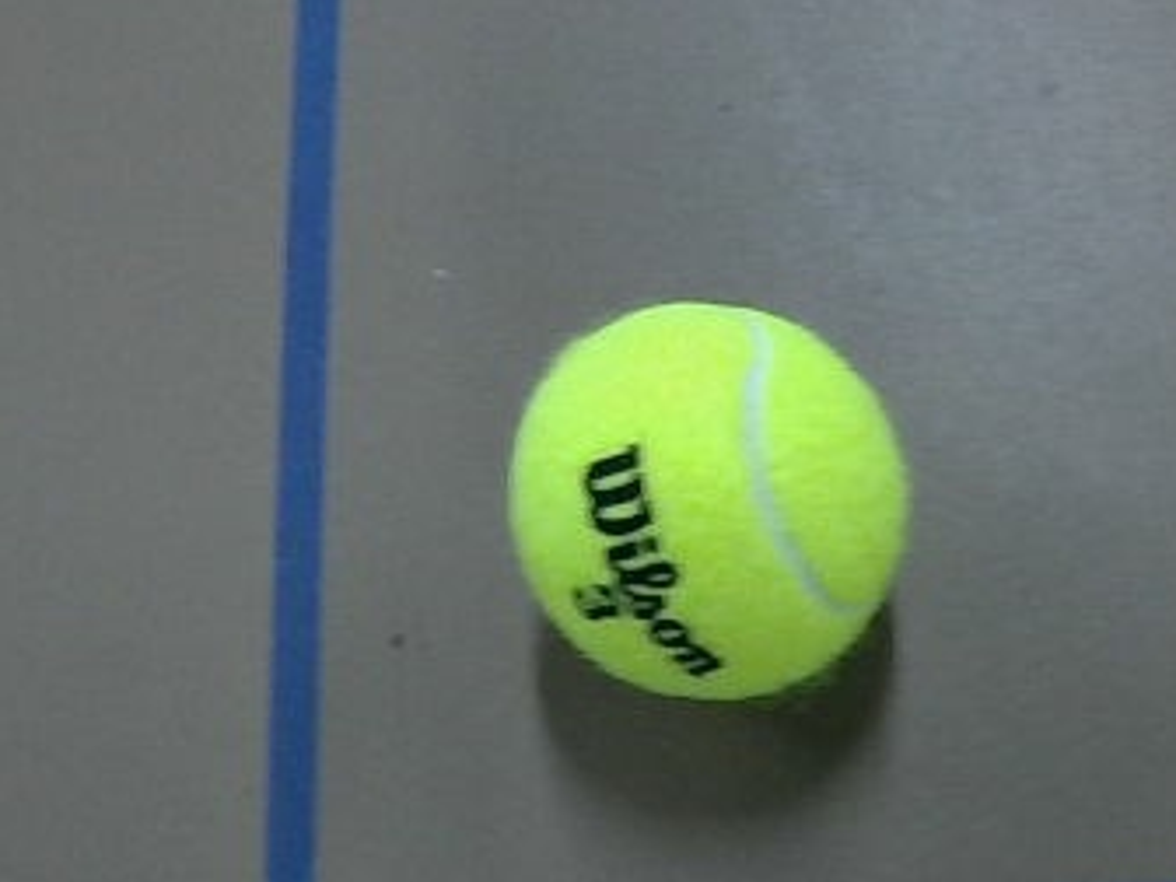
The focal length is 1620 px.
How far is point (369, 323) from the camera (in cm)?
33.9
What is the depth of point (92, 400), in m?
0.342
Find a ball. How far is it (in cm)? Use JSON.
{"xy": [705, 474], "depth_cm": 25.7}
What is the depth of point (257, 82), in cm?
35.5
